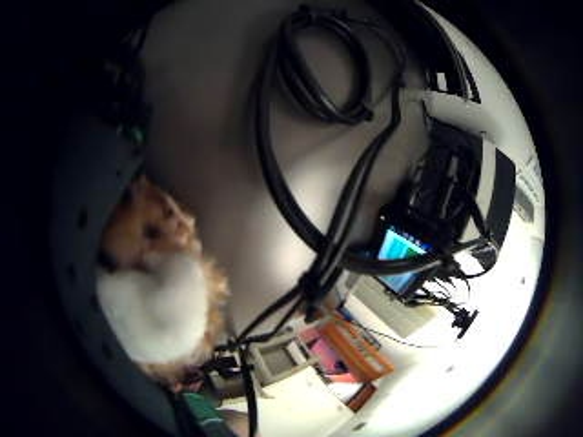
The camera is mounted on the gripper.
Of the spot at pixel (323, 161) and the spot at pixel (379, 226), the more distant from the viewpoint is the spot at pixel (379, 226).
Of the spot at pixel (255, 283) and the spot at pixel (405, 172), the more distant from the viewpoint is the spot at pixel (405, 172).
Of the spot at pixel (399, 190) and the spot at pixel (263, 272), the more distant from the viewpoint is the spot at pixel (399, 190).
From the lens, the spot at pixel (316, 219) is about eleven centimetres away.
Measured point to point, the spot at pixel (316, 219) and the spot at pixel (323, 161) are four centimetres apart.
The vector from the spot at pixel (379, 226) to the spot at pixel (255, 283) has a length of sixteen centimetres.
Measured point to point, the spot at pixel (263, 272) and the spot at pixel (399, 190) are twenty-one centimetres apart.
